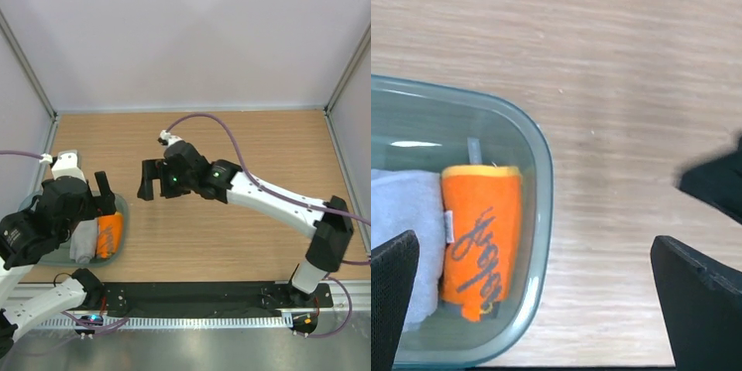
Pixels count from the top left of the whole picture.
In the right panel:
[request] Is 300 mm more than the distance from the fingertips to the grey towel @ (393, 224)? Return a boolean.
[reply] true
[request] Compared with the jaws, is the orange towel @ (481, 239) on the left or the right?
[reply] left
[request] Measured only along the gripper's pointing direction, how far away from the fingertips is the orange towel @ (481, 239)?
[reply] 12.2 cm
